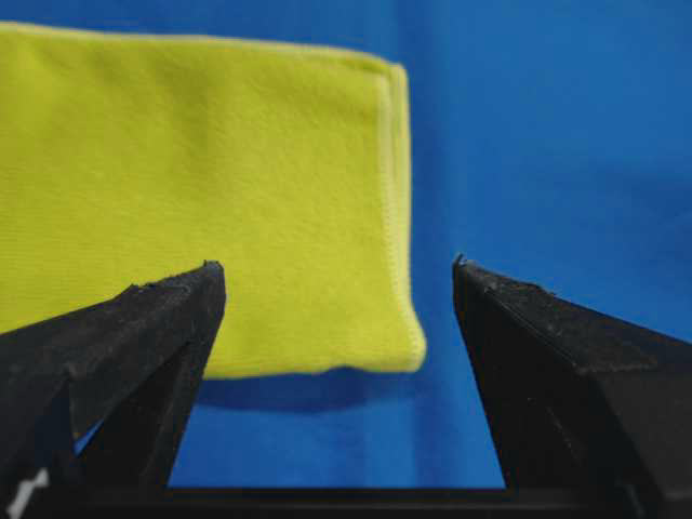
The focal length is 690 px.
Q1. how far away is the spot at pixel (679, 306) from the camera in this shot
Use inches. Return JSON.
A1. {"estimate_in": 10.9}

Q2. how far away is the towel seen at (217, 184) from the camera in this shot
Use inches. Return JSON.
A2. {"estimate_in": 10.3}

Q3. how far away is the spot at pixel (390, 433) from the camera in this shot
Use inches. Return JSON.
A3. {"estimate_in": 9.8}

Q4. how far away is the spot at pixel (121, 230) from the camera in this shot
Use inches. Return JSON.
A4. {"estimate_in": 10.0}

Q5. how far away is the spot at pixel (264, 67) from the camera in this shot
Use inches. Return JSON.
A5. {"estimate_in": 10.7}

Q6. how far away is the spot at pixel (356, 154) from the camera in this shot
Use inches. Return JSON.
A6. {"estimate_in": 10.7}

